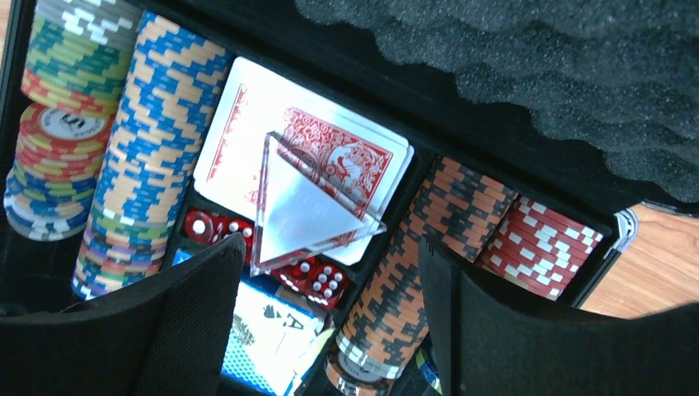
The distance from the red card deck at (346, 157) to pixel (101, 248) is 12.6 cm.
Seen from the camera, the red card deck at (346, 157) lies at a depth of 16.6 cm.
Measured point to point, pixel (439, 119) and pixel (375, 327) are 10.2 cm apart.
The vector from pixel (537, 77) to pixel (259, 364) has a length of 19.5 cm.
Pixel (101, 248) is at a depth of 17.0 cm.
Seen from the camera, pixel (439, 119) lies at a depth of 14.9 cm.
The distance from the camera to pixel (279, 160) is 16.9 cm.
